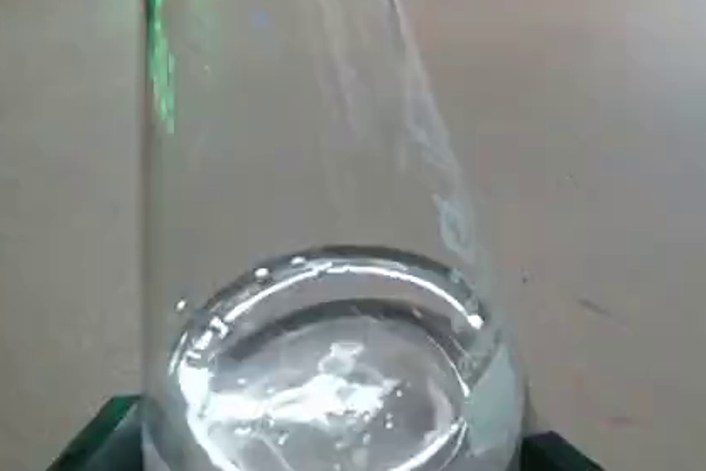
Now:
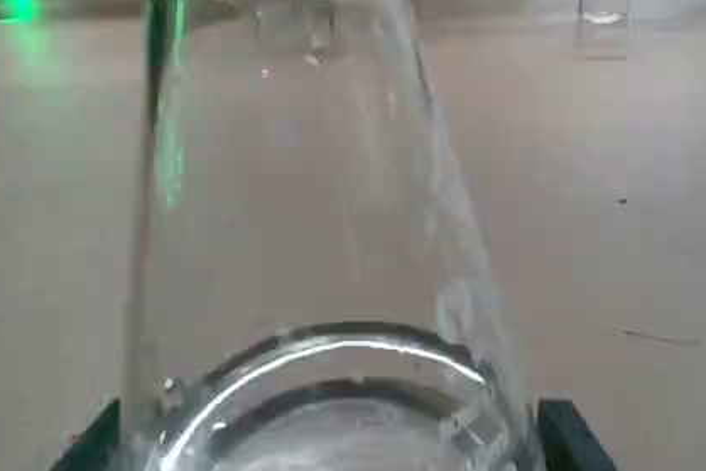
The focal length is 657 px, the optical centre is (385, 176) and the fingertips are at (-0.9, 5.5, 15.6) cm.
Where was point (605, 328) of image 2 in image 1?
[693, 233]
